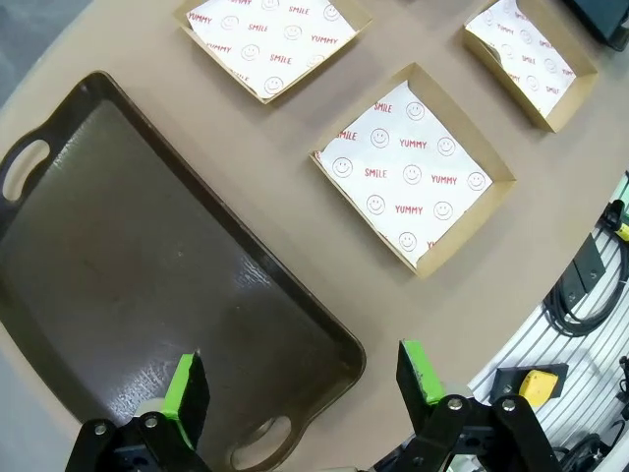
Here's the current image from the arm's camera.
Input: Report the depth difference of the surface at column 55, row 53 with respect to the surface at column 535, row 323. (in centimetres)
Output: -16.7 centimeters
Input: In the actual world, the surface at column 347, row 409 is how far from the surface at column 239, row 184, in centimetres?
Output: 23.7 centimeters
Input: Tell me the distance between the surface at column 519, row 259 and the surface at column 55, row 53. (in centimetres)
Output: 57.1 centimeters
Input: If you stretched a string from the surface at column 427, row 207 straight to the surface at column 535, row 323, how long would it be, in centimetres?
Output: 33.2 centimeters
